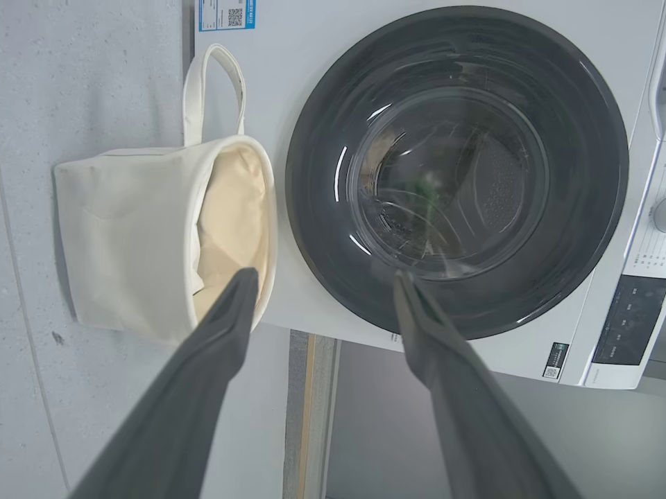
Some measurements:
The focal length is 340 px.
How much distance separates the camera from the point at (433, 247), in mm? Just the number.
572

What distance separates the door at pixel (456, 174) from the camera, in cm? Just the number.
55.4

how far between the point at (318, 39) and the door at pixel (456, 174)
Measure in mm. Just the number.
310

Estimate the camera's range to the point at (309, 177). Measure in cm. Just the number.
55.2

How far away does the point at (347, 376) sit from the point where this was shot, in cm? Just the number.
184.1

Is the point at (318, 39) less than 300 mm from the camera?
no

